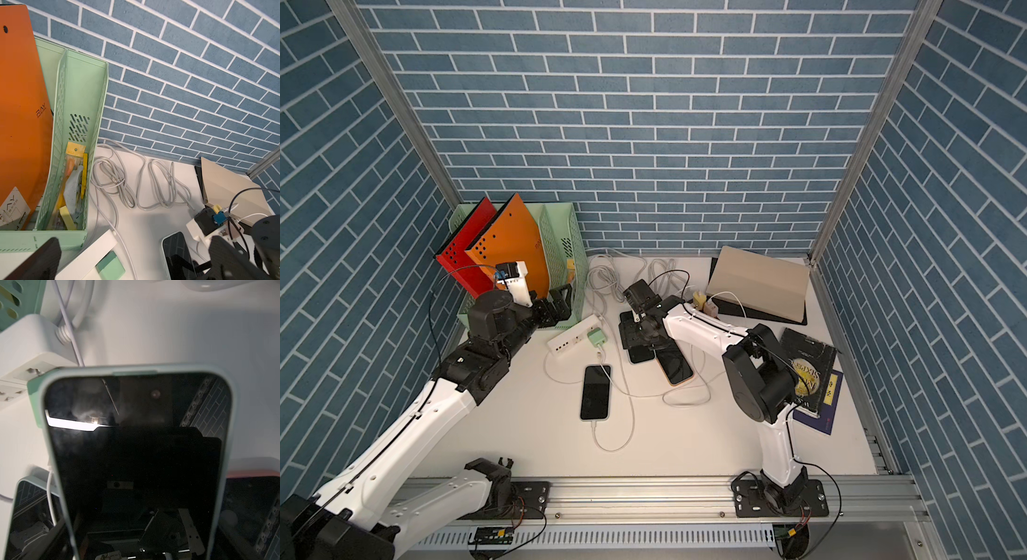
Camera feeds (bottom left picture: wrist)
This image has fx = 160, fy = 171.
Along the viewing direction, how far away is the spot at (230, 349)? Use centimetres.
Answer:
14.2 centimetres.
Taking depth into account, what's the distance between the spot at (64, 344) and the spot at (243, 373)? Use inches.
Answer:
6.1 inches.
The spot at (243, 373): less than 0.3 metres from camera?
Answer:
Yes.
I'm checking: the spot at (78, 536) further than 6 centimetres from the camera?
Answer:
Yes.
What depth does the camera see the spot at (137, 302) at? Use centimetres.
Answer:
15.9 centimetres.
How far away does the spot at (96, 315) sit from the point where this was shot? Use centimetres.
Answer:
16.7 centimetres.
